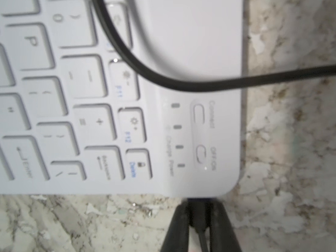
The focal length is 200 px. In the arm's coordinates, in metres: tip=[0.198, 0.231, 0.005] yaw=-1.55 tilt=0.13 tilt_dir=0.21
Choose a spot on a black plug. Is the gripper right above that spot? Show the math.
Black plug: at (197, 214)
Spot straight below the gripper: (195, 216)
Gap right in the image ≈ 0.001 m
Gap up in the image ≈ 0.003 m
Image right, in the arm's axes = (cos(yaw), sin(yaw)) = (cos(-1.55), sin(-1.55)) = (0.021, -1.000)
Image up, in the arm's axes = (-sin(yaw), cos(yaw)) = (1.000, 0.021)
Move = gap right * image right + gap up * image up = 0.001 * (0.021, -1.000) + 0.003 * (1.000, 0.021) = (0.003, -0.001) m
Target = tip + move = (0.198, 0.231) + (0.003, -0.001) = (0.201, 0.230) m
Distance to move = sqrt(0.003^2 + (-0.001)^2) = 0.003 m
Lined up (within 0.02 m)? 0.003 < 0.02, so yes
